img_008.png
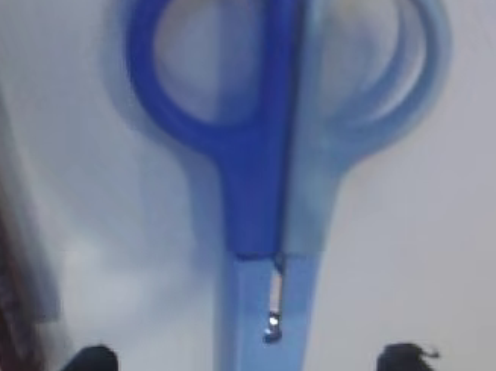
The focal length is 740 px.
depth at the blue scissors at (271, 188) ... 134 millimetres
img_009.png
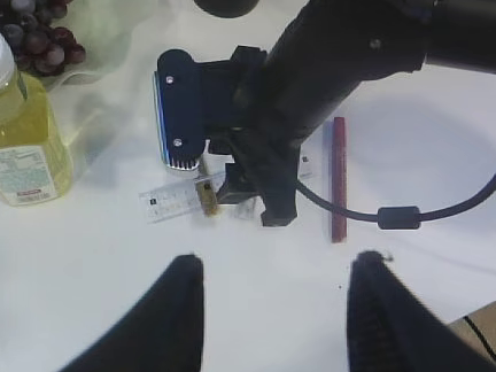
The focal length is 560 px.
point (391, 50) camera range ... 291 millimetres
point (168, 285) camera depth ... 105 millimetres
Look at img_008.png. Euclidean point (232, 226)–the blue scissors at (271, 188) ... 10 millimetres
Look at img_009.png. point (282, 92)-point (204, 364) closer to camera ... point (282, 92)
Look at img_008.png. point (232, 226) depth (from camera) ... 137 millimetres
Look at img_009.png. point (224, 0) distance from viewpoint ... 580 millimetres
